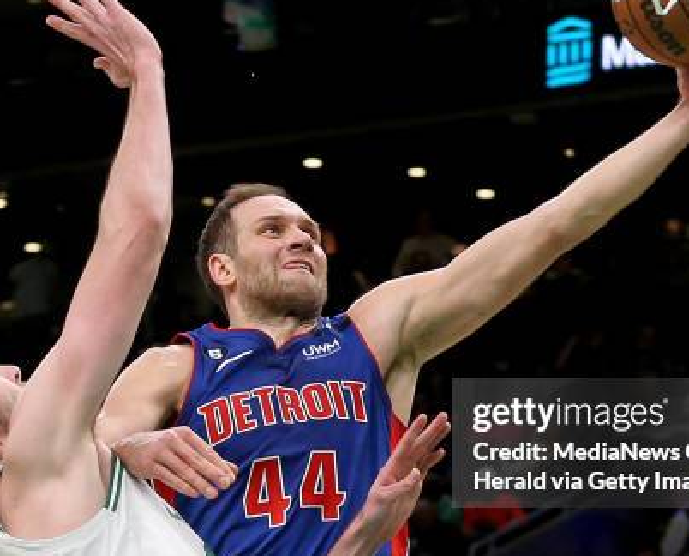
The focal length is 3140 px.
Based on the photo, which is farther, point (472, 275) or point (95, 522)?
point (472, 275)

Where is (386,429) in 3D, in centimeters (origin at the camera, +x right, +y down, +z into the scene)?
(9, 33, 674)

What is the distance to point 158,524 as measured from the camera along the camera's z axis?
18.1 ft

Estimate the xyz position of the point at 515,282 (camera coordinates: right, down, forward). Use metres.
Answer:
(0.36, 0.01, 6.68)

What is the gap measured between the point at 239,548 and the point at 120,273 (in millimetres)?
1309

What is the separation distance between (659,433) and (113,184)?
40.7 ft

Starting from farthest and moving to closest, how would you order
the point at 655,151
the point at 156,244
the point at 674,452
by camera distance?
the point at 674,452, the point at 655,151, the point at 156,244

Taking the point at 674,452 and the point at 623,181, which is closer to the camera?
the point at 623,181

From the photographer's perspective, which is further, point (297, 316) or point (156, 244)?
point (297, 316)

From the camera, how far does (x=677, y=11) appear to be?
6.39 meters

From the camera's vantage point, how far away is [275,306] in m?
6.94

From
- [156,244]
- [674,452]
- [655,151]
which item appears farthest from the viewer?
[674,452]

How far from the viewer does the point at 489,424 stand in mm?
18362

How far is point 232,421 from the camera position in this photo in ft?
21.6

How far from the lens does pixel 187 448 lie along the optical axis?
5.51 meters

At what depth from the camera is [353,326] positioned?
692 centimetres

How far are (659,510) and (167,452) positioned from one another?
13117 mm

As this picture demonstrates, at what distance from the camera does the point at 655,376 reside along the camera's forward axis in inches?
760

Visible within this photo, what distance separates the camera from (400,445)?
232 inches

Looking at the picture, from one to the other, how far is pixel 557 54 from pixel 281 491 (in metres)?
14.8

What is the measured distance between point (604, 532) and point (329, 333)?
11.8 meters

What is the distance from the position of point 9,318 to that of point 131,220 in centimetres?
1860

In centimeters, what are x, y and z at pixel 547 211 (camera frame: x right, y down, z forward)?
(43, -14, 657)
